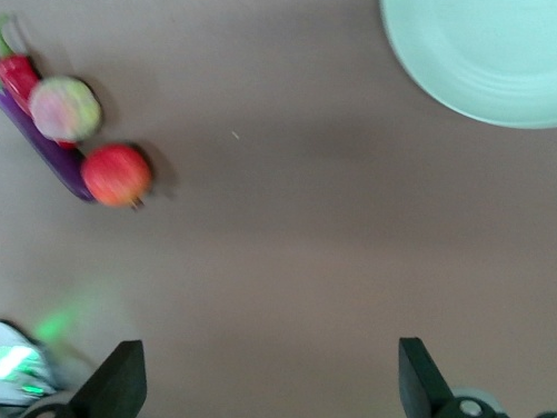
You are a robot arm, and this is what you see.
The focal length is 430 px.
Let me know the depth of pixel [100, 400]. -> Approximately 12.1 centimeters
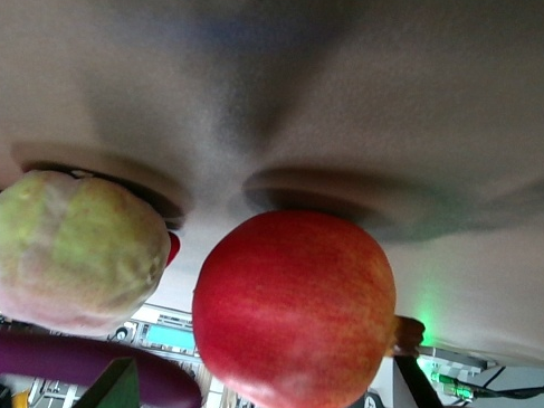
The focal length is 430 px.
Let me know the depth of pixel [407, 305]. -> Approximately 35.7 centimeters
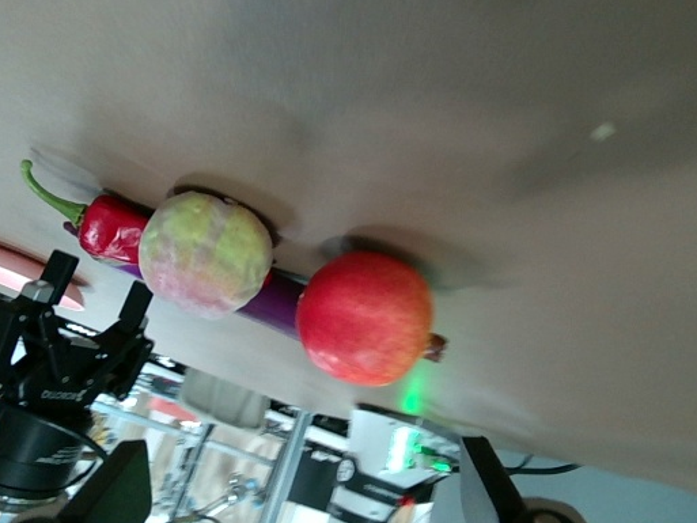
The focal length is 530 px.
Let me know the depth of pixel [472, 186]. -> Approximately 22.0 centimeters
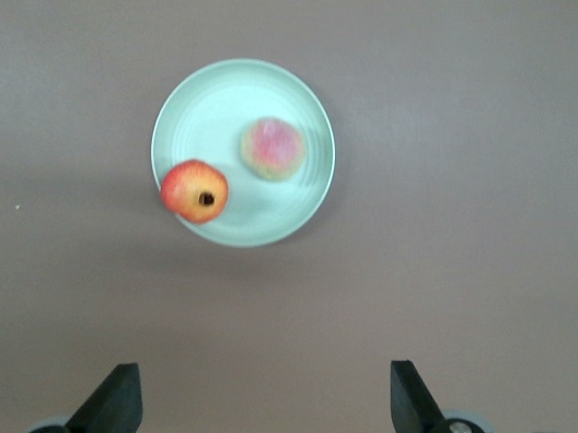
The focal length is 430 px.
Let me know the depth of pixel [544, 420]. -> Approximately 57.3 centimeters
